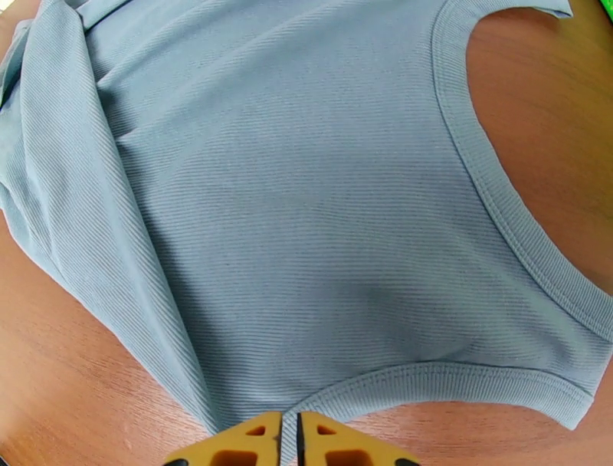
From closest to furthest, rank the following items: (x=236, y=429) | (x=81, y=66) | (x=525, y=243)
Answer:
(x=236, y=429) < (x=525, y=243) < (x=81, y=66)

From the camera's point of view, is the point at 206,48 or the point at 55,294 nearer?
the point at 206,48

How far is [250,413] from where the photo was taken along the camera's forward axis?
0.413ft

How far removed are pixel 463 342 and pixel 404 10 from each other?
160mm

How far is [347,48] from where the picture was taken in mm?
123

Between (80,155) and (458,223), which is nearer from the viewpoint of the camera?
(458,223)

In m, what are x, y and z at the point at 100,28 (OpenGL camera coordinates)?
(-0.142, 0.160, -0.147)

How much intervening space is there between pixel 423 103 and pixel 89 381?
0.752ft

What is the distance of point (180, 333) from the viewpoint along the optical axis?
12.6 centimetres

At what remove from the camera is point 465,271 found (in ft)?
0.386

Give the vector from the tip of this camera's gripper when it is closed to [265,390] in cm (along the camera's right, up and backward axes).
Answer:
(-1.7, -0.7, -3.4)

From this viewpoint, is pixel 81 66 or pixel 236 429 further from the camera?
pixel 81 66

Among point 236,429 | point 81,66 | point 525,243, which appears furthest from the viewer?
point 81,66

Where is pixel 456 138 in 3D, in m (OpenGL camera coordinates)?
(0.066, 0.049, -0.117)

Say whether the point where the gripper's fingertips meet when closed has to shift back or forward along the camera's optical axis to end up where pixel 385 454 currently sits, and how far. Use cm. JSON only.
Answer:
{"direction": "back", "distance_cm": 2.6}

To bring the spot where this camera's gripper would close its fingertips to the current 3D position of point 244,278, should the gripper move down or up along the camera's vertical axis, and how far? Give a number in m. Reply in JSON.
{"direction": "up", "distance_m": 0.039}

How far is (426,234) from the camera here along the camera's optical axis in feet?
0.391

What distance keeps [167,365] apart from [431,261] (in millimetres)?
121

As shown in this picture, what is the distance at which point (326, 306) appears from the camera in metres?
0.123

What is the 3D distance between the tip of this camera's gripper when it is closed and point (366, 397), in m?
0.039

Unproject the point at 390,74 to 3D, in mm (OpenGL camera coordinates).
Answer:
(39, 78, -120)

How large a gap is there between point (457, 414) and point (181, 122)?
183mm

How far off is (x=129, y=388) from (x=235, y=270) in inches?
3.74

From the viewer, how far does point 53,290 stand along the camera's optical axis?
0.152 m

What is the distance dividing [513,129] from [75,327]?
9.91 inches

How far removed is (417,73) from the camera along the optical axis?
11.9 cm

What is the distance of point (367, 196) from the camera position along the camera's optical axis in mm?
122
